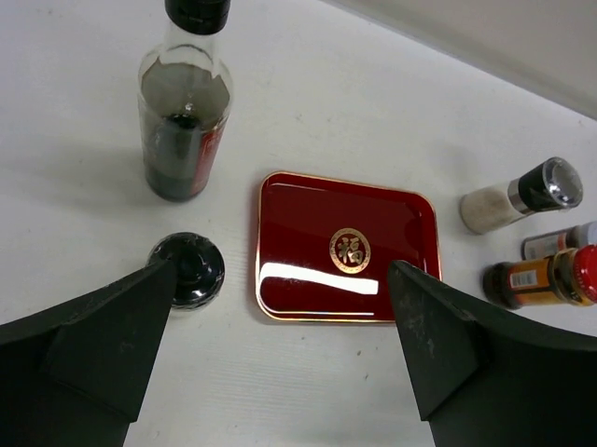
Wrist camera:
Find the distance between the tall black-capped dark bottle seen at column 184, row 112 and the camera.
23.7 cm or so.

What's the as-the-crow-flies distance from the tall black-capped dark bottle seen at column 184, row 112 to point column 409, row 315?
Around 19.0 cm, point to point.

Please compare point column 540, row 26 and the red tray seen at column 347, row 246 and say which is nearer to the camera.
The red tray seen at column 347, row 246.

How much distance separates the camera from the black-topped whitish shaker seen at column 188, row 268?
Depth: 26.2 cm.

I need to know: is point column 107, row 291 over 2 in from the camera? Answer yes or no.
Yes.

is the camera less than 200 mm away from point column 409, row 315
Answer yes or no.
Yes.

